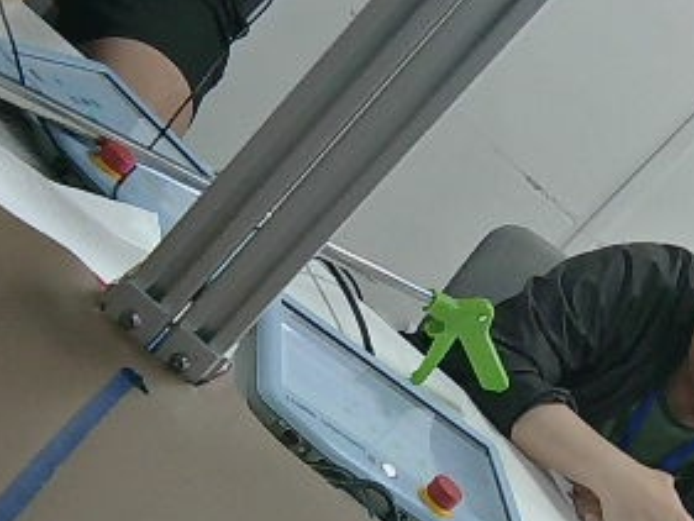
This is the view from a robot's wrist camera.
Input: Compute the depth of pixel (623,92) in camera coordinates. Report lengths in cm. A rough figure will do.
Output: 246 centimetres
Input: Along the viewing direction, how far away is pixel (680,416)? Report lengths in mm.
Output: 1414 millimetres
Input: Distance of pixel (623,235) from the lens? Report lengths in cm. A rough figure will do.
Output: 253 centimetres
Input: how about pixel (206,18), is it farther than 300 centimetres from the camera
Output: no
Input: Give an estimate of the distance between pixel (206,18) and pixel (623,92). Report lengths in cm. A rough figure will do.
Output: 121 centimetres
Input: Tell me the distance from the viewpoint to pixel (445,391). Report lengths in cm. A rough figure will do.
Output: 128 centimetres
